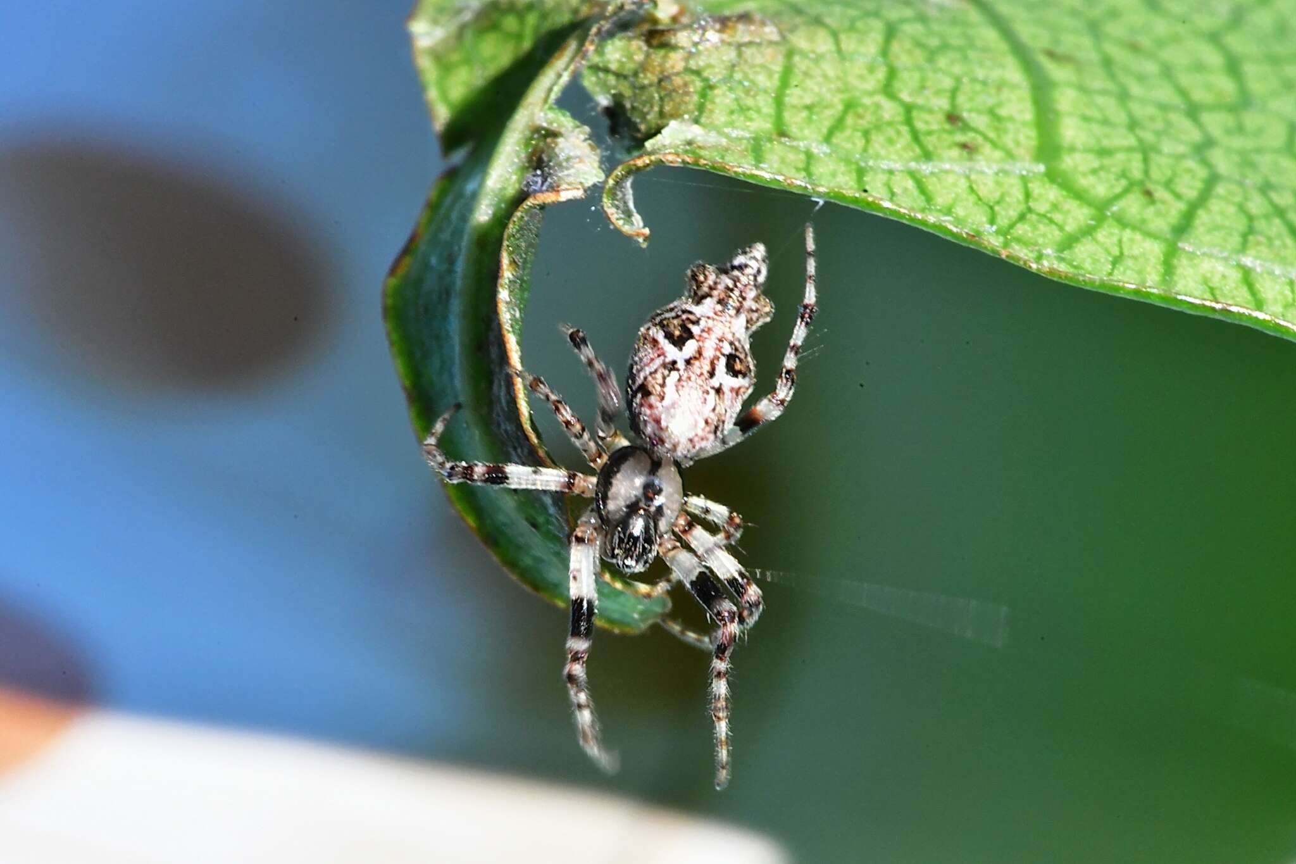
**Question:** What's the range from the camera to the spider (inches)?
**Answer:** 1.2

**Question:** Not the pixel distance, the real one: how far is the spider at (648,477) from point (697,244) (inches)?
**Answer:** 0.3

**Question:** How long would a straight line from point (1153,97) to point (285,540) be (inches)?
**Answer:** 1.0

